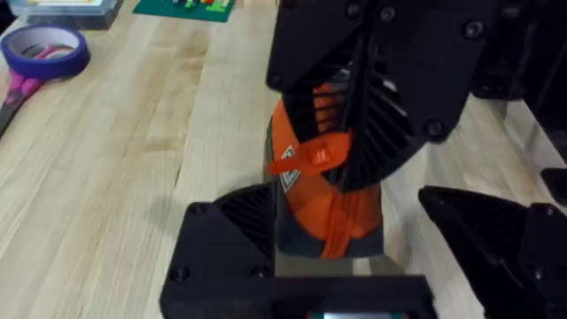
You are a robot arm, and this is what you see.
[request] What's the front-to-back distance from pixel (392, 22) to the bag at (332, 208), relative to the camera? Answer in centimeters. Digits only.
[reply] 8.2
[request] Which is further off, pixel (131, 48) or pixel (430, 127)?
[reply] pixel (131, 48)
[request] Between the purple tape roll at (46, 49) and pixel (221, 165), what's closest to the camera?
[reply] pixel (221, 165)
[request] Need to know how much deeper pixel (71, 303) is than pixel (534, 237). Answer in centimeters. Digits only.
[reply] 11.5
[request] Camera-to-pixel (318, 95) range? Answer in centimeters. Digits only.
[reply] 16.1
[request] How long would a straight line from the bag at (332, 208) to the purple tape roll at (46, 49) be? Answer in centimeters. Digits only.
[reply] 44.8
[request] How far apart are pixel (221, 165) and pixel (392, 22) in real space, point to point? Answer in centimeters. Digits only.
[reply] 25.3
